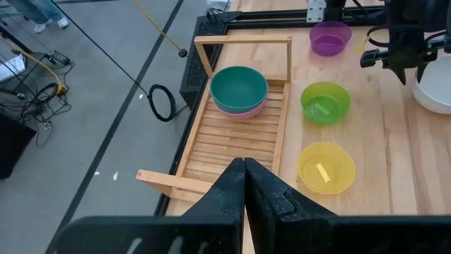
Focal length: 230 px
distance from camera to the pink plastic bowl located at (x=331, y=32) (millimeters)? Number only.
712
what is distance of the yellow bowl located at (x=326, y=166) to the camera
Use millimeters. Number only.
536
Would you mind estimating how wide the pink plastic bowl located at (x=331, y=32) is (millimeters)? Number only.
113
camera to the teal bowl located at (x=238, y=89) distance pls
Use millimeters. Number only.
625
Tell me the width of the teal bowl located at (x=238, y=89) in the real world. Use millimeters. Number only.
148
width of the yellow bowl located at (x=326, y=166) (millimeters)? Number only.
117
